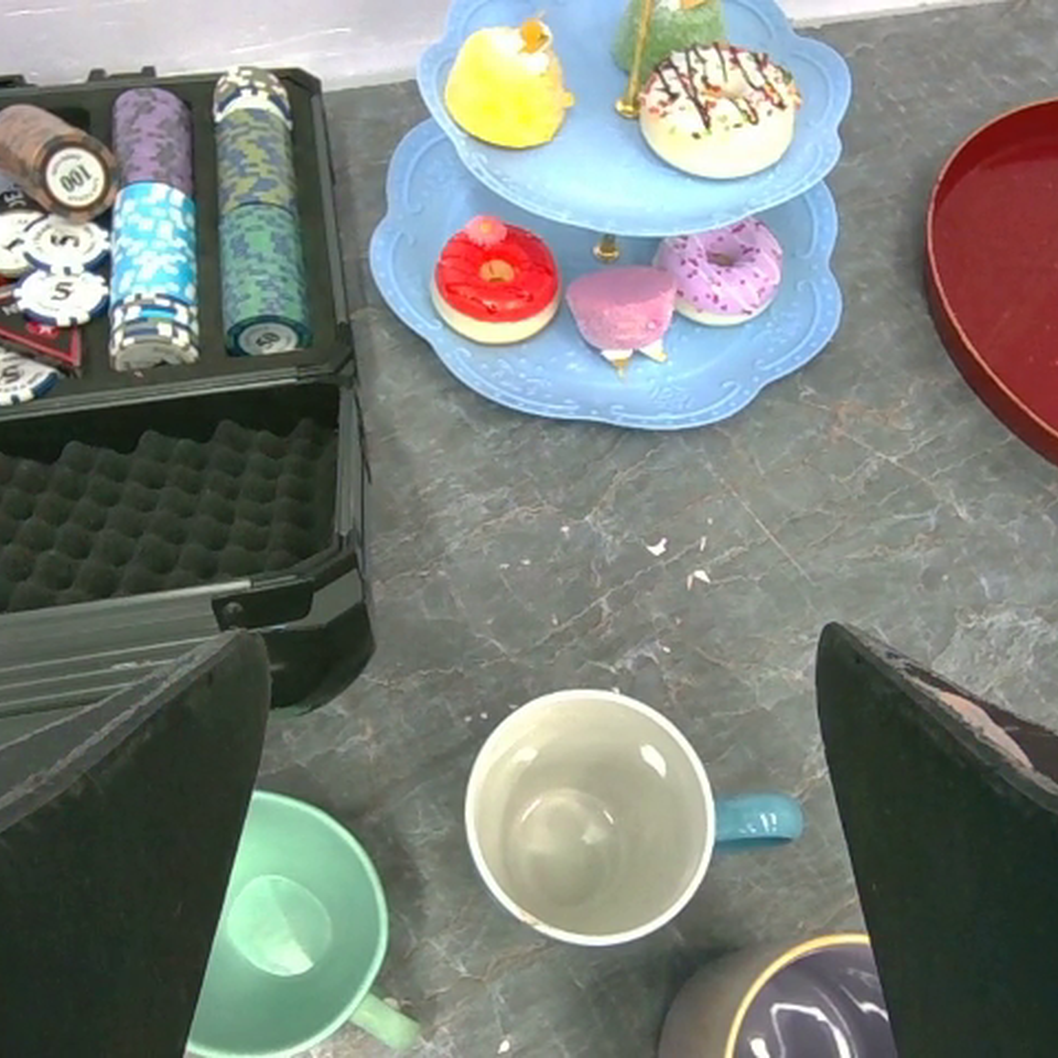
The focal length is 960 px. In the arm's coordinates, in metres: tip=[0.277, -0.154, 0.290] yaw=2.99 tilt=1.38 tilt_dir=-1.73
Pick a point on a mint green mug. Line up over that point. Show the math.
Mint green mug: at (298, 946)
Going straight down, the gripper lands at: (507, 874)
Offset right in the picture: about -0.079 m
Offset up in the picture: about -0.021 m
Picture right, in the arm's axes = (cos(yaw), sin(yaw)) = (cos(2.99), sin(2.99)) = (-0.989, 0.151)
Picture up, in the arm's axes = (-sin(yaw), cos(yaw)) = (-0.151, -0.989)
Move = offset right * picture right + offset up * picture up = -0.079 * (-0.989, 0.151) + (-0.021) * (-0.151, -0.989) = (0.081, 0.009) m
Target = tip + move = (0.277, -0.154) + (0.081, 0.009) = (0.358, -0.145) m
Distance to move = sqrt(0.081^2 + 0.009^2) = 0.081 m
Already lined up (within 0.02 m)? 0.081 >= 0.02, so no
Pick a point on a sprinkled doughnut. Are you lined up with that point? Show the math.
Sprinkled doughnut: at (719, 263)
Going straight down, the gripper lands at: (507, 874)
Offset right in the picture: about 0.109 m
Offset up in the picture: about 0.313 m
Picture right, in the arm's axes = (cos(yaw), sin(yaw)) = (cos(2.99), sin(2.99)) = (-0.989, 0.151)
Picture up, in the arm's axes = (-sin(yaw), cos(yaw)) = (-0.151, -0.989)
Move = offset right * picture right + offset up * picture up = 0.109 * (-0.989, 0.151) + 0.313 * (-0.151, -0.989) = (-0.155, -0.293) m
Target = tip + move = (0.277, -0.154) + (-0.155, -0.293) = (0.122, -0.447) m
Distance to move = sqrt((-0.155)^2 + (-0.293)^2) = 0.331 m
Lined up (within 0.02 m)? 0.331 >= 0.02, so no
